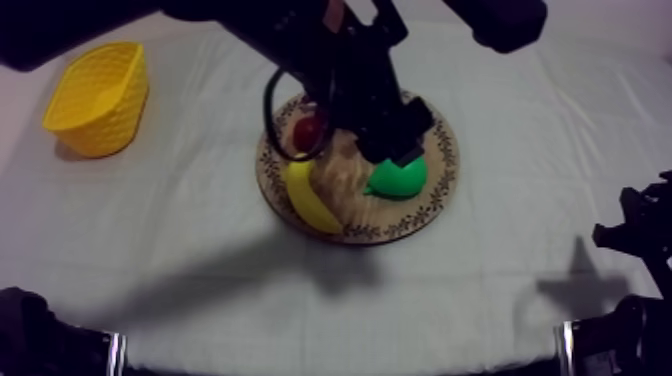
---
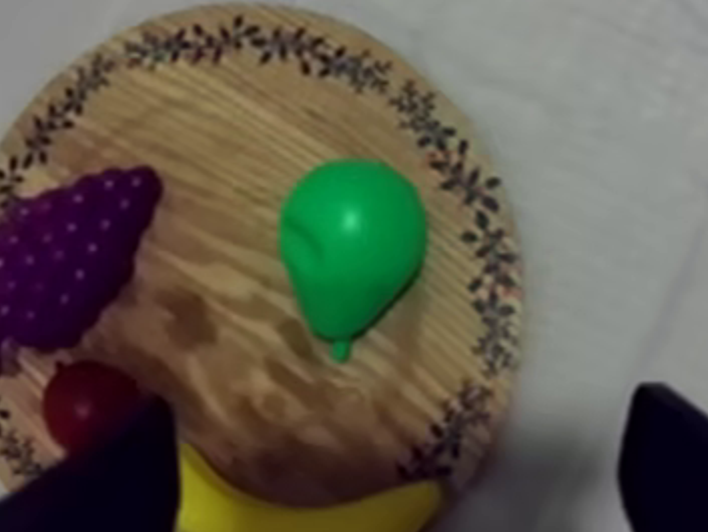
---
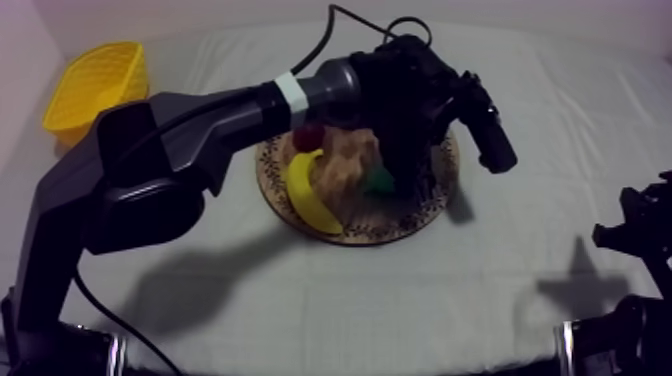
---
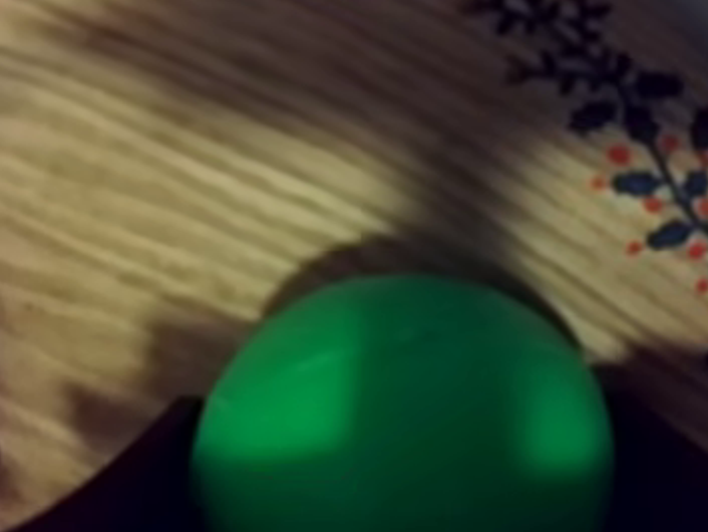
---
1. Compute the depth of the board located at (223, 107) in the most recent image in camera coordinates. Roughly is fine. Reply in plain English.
The board located at (223, 107) in the most recent image is at a depth of 15 cm.
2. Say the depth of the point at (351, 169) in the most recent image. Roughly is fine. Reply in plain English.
The estimated depth of the point at (351, 169) in the most recent image from the camera is 15 cm.
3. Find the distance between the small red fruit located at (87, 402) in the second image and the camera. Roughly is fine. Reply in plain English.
The small red fruit located at (87, 402) in the second image sits 37 cm from the camera.
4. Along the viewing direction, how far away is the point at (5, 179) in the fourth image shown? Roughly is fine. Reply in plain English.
The point at (5, 179) in the fourth image shown is at a depth of 17 cm.
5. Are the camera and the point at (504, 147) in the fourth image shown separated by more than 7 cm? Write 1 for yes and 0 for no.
1
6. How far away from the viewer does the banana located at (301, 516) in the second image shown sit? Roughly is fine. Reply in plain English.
In camera coordinates, the banana located at (301, 516) in the second image shown has a depth of 35 cm.
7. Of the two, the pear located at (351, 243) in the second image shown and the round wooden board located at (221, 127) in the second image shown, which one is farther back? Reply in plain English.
Ranking the pear located at (351, 243) in the second image shown and the round wooden board located at (221, 127) in the second image shown by depth, the farther comes out as the round wooden board.
